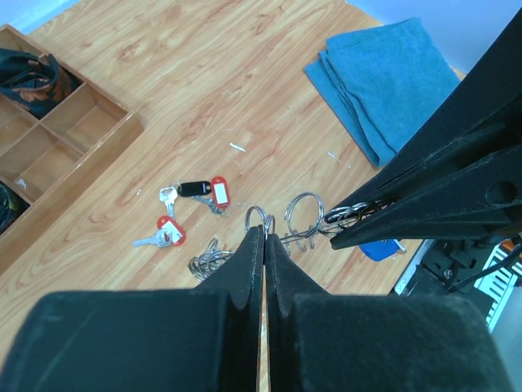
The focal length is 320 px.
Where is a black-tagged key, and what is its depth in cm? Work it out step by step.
Position in the image: (198, 188)
Opposite edges: (177, 190), (210, 187)
Size in the image = √((210 − 177)² + (190 − 187)²) = 33 px
Actual size ≈ 4.6 cm
Depth = focal length × actual size / size in the image = 320 × 4.6 / 33 = 44.6 cm
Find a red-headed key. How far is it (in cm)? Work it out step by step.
Position in the image: (167, 224)
Opposite edges: (160, 217), (183, 242)
Size in the image = √((183 − 160)² + (242 − 217)²) = 34 px
Actual size ≈ 4.7 cm
Depth = focal length × actual size / size in the image = 320 × 4.7 / 34 = 44.2 cm
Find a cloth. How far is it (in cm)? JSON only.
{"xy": [383, 77], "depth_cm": 52.0}
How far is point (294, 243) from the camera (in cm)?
43.7
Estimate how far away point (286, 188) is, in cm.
46.3
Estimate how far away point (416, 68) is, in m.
0.53
